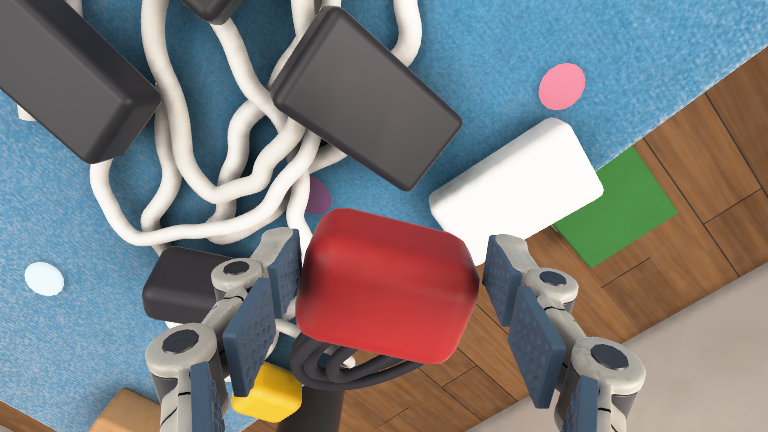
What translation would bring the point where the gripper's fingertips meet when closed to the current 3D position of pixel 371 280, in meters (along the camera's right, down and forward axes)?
(-0.008, 0.002, -0.004)

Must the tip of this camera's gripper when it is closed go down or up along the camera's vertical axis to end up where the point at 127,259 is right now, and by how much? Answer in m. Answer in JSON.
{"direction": "down", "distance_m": 0.025}

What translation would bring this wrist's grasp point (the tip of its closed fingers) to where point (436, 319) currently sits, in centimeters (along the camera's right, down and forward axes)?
(1.6, 1.8, 0.2)

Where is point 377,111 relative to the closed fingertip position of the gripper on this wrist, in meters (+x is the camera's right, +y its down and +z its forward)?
(-0.008, -0.094, 0.123)

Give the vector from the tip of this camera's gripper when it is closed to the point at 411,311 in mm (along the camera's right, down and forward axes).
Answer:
(7, 14, 1)

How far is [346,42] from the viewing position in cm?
23.3

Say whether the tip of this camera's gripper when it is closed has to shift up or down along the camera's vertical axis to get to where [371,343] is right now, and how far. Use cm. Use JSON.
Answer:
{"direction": "down", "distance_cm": 2.9}

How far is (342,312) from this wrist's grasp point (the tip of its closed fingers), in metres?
0.02

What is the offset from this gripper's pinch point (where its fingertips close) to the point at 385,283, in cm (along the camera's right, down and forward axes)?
(-0.3, 0.3, -0.3)

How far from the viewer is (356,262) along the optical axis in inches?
5.26

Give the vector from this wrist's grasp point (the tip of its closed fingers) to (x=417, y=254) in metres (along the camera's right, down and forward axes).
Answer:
(0.009, -0.007, 0.002)

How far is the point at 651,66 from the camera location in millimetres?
303

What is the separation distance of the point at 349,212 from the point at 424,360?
67 millimetres

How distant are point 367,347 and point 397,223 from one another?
0.169ft

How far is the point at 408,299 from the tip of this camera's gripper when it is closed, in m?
0.01

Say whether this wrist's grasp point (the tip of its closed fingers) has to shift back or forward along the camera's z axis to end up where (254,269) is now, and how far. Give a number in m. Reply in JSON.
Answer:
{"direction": "back", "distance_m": 0.021}

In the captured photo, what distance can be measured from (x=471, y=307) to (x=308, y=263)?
0.209 feet

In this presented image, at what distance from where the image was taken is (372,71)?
0.809 feet

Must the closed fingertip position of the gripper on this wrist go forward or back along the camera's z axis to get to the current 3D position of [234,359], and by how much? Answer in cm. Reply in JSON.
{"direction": "back", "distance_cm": 4.3}

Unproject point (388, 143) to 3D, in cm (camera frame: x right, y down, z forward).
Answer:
(0.3, -5.3, 27.6)
